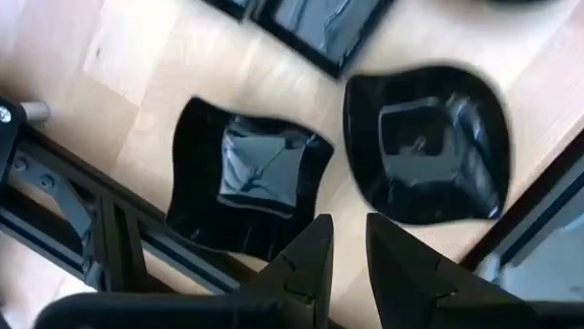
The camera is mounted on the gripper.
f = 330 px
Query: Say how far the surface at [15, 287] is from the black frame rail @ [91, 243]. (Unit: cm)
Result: About 14.1 centimeters, straight-line.
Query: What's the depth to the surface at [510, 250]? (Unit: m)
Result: Roughly 0.217 meters.
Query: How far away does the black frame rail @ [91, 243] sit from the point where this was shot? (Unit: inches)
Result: 7.6 inches or so.
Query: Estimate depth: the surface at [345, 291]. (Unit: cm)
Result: Roughly 23.6 centimeters.
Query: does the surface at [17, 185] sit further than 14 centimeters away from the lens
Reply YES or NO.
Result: YES
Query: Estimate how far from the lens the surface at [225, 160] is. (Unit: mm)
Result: The surface at [225, 160] sits about 194 millimeters away.
